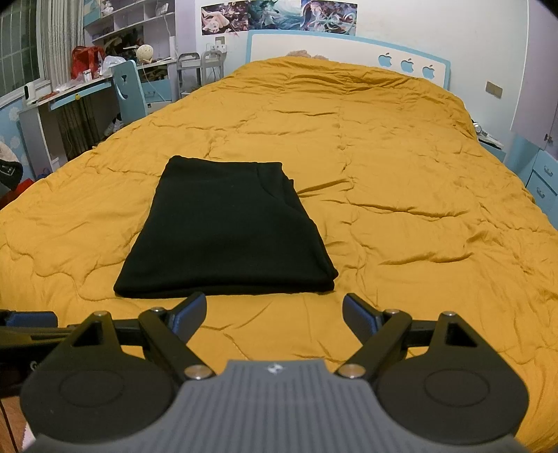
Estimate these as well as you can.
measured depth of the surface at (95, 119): 2.215 metres
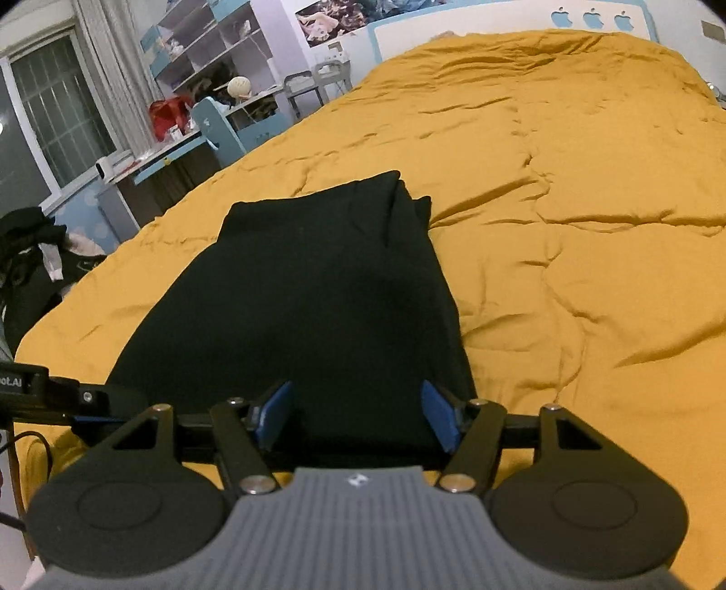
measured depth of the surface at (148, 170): 1.771 metres
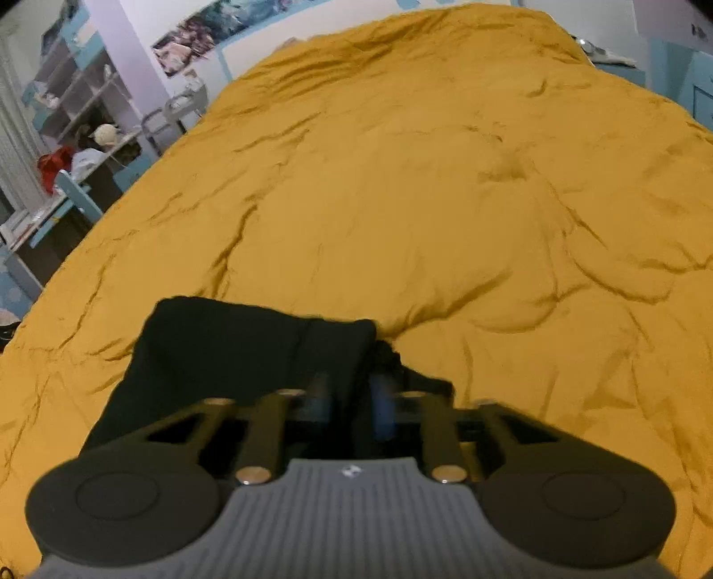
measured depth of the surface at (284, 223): 0.386 metres
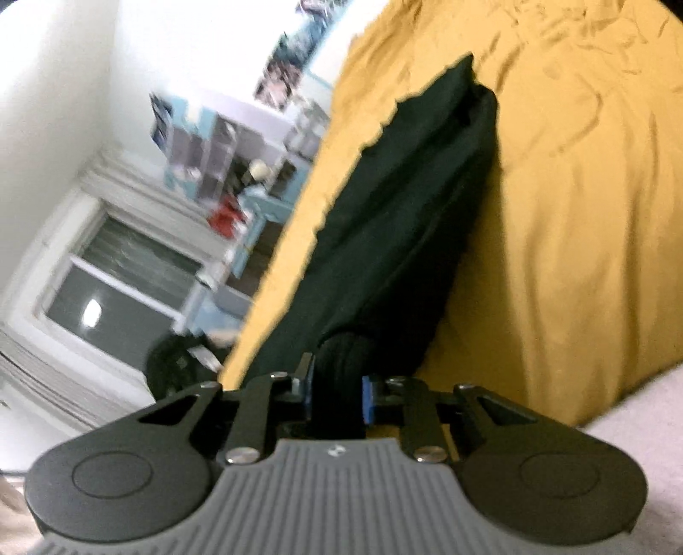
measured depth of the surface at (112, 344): 2.486 metres
